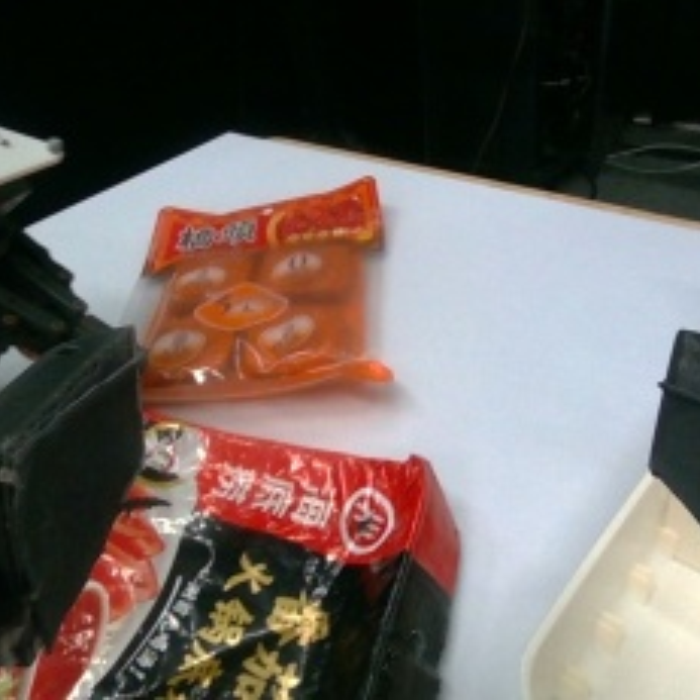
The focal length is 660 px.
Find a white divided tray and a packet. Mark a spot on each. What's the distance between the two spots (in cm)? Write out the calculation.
White divided tray: at (653, 631), depth ≈ 23.7 cm
Packet: at (250, 289), depth ≈ 44.1 cm
Gap in the image plane ≈ 22.0 cm
Depth gap = 44.1 - 23.7 = 20.4 cm
Total distance = √(gap in the image plane² + depth gap²) = √(22.0² + 20.4²) = 30.0 cm
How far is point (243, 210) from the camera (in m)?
0.560
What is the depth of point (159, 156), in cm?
147.1
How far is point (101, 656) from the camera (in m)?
0.241
